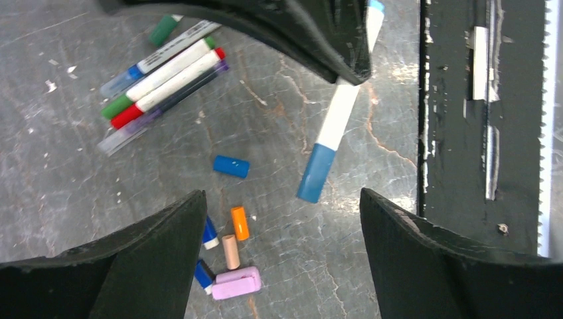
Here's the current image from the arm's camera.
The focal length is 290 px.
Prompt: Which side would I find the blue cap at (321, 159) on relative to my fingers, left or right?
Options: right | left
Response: right

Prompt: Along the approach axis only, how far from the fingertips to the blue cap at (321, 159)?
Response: 1.5 cm

